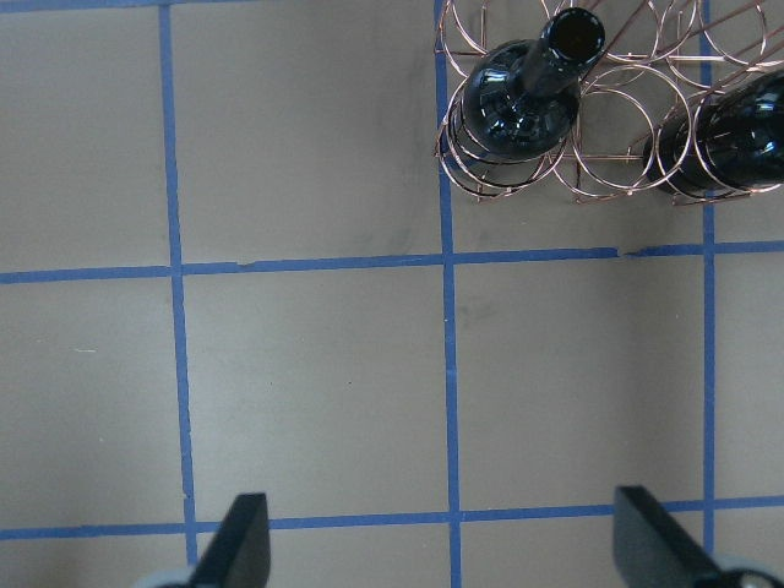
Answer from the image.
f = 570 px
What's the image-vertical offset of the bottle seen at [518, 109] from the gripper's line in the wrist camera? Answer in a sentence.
In the gripper frame, the vertical correction needed to align with the bottle seen at [518, 109] is 14.8 cm up.
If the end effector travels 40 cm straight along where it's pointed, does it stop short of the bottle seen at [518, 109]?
no
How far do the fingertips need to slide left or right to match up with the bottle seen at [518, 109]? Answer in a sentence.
In the left-right direction, the bottle seen at [518, 109] is displaced from the claw by 5.8 cm to the right.
